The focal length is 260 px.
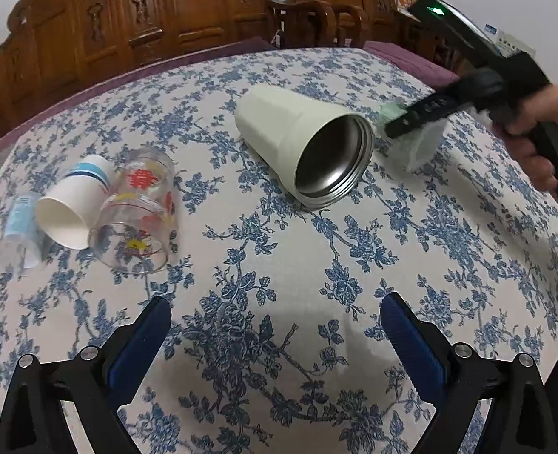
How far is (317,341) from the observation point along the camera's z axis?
0.169m

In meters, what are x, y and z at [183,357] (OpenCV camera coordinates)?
(-0.067, 0.092, 0.159)

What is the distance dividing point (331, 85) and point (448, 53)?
3.593ft

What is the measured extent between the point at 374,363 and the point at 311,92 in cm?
40.2

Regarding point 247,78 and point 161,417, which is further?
point 247,78

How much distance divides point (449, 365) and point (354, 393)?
10.8cm

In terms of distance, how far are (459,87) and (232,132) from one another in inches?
10.41

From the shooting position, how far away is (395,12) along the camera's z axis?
105.3 cm

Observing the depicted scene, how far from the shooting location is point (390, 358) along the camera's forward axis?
159 millimetres

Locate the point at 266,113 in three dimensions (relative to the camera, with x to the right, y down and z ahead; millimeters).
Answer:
(-12, -104, 222)

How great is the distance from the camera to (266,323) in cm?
17.7

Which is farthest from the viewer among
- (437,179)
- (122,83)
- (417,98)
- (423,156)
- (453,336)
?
(122,83)

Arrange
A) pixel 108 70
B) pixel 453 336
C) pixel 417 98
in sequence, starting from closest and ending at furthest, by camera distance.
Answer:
pixel 453 336 → pixel 417 98 → pixel 108 70

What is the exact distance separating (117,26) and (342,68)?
3.435ft

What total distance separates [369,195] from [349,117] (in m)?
0.086

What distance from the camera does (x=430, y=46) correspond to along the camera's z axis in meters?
0.974

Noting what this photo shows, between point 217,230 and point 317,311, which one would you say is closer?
point 317,311

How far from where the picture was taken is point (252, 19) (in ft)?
3.105

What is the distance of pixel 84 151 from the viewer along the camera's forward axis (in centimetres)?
31.1

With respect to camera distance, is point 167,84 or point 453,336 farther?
point 167,84

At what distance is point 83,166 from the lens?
207 mm

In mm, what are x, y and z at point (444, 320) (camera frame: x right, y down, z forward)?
(135, 77, 173)

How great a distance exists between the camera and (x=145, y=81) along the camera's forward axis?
468 millimetres
